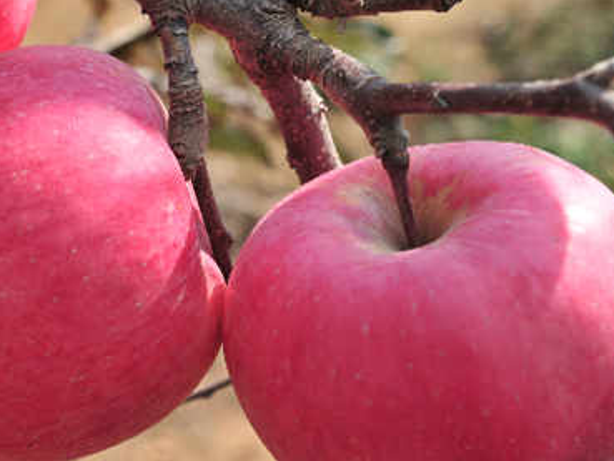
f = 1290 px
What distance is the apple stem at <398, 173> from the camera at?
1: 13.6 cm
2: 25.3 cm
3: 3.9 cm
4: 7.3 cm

2

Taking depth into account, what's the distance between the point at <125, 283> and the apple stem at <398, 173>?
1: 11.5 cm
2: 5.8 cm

2

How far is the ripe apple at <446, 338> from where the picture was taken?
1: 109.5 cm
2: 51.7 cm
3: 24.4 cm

3

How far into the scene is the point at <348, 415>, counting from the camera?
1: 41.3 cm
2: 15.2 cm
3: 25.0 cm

3

